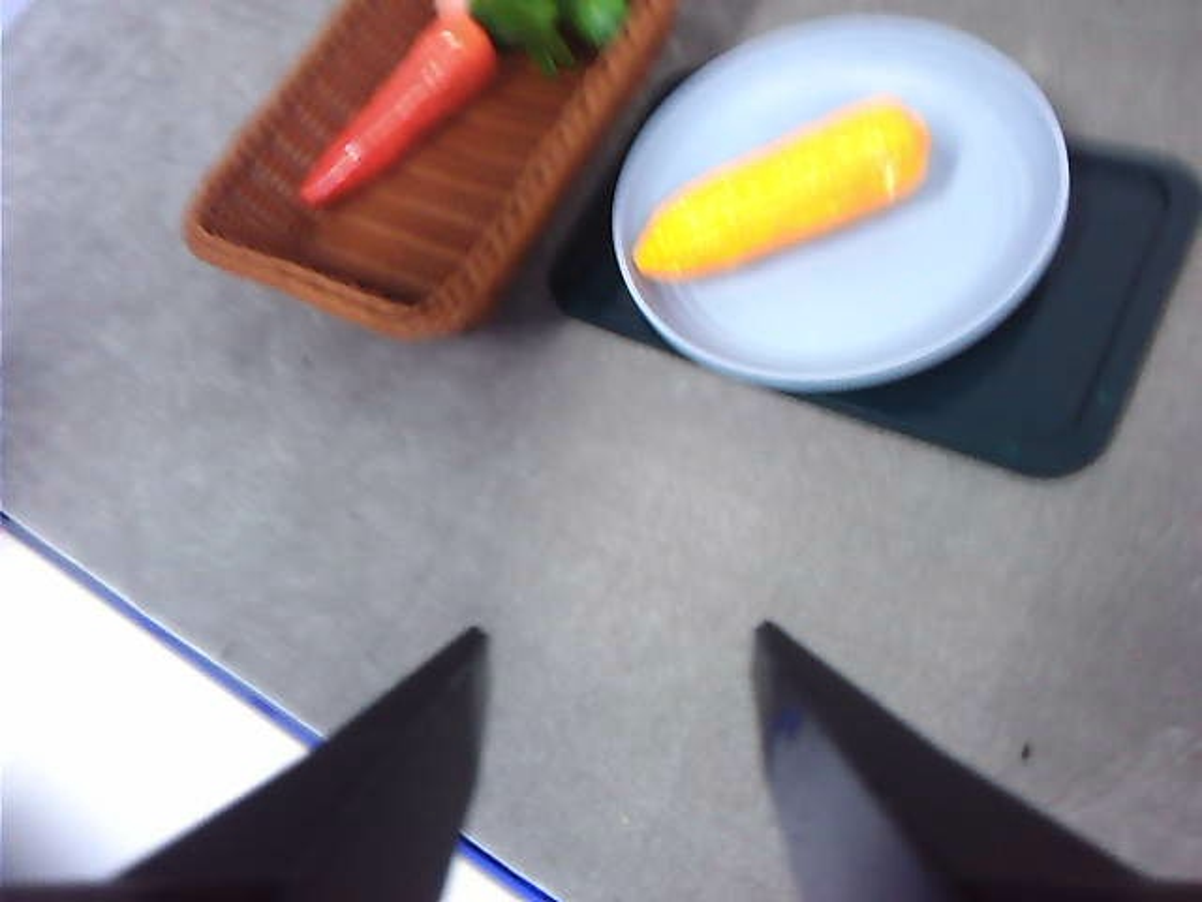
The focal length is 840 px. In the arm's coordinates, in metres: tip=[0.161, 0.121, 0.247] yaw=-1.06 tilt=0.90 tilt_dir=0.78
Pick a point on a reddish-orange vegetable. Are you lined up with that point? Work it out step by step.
Reddish-orange vegetable: pixel (399, 109)
Going straight down, the gripper lands at: (807, 801)
Offset right in the picture ≈ -0.176 m
Offset up in the picture ≈ 0.345 m
Picture right, in the arm's axes = (cos(yaw), sin(yaw)) = (cos(-1.06), sin(-1.06)) = (0.489, -0.872)
Picture up, in the arm's axes = (-sin(yaw), cos(yaw)) = (0.872, 0.489)
Move = offset right × picture right + offset up × picture up = -0.176 × (0.489, -0.872) + 0.345 × (0.872, 0.489) = (0.215, 0.322) m
New position = tip + move = (0.161, 0.121) + (0.215, 0.322) = (0.376, 0.443) m
Distance to move = √(0.215² + 0.322²) = 0.387 m
Lined up (within 0.02 m)? 0.387 ≥ 0.02, so no
